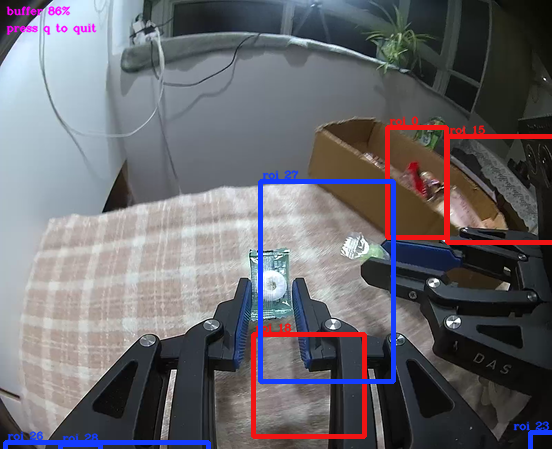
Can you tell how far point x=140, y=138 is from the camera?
about 47.0 centimeters
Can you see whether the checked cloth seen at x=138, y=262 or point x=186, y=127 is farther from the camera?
point x=186, y=127
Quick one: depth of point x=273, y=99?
about 50.7 centimeters
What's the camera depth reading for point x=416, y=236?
about 16.4 centimeters
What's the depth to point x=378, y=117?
about 62.2 centimeters
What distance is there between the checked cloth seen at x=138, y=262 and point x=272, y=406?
about 14.5 centimeters
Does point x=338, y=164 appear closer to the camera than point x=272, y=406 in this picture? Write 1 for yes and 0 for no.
0
